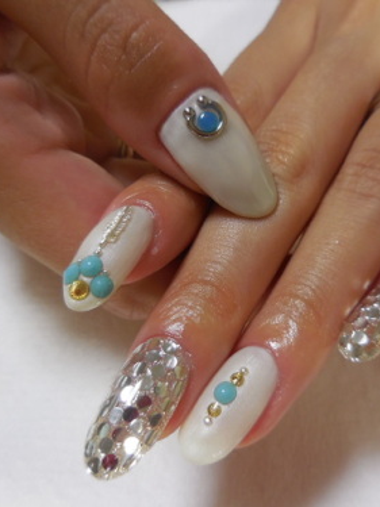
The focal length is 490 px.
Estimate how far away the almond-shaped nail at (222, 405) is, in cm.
8.2
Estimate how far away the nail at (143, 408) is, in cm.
8.0
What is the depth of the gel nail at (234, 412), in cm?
8.2
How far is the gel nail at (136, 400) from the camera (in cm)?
8.0
